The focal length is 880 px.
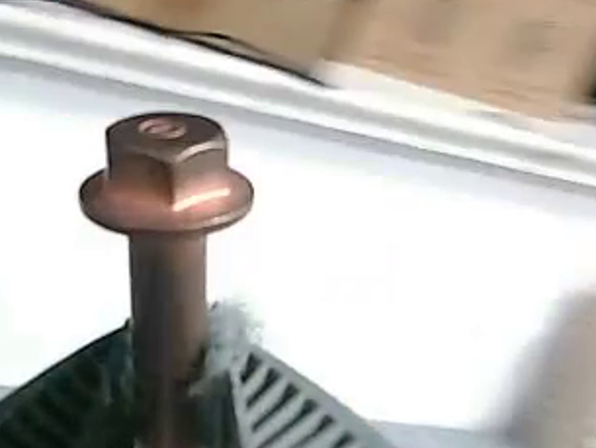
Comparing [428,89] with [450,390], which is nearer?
[428,89]

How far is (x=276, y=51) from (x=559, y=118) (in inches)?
8.78

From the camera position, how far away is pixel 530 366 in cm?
77.8

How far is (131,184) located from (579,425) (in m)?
0.706

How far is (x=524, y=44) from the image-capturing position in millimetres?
606

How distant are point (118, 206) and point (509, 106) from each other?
54.8 cm

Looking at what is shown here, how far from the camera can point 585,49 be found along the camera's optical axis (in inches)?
24.50

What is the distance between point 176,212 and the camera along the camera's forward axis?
0.108 meters

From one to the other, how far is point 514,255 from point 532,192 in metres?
0.054

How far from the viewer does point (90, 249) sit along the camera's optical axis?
0.599m

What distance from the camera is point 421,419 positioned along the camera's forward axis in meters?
0.767

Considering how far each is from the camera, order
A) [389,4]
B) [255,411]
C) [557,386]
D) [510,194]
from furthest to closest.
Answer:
1. [557,386]
2. [510,194]
3. [389,4]
4. [255,411]

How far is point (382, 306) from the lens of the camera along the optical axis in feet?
2.293

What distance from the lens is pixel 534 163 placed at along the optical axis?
24.77 inches

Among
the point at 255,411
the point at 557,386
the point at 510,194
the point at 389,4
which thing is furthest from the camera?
the point at 557,386

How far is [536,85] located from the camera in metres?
0.624

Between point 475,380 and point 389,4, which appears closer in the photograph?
point 389,4

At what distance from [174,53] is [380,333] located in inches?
12.13

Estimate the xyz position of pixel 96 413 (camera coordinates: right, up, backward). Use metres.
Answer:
(-0.025, -0.023, -0.106)

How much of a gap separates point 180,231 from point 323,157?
1.703 feet

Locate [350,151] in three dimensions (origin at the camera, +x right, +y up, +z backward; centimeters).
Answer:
(3.7, 5.1, -63.0)

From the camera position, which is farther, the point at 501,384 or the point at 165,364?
the point at 501,384

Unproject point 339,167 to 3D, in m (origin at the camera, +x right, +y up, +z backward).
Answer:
(0.029, 0.040, -0.632)
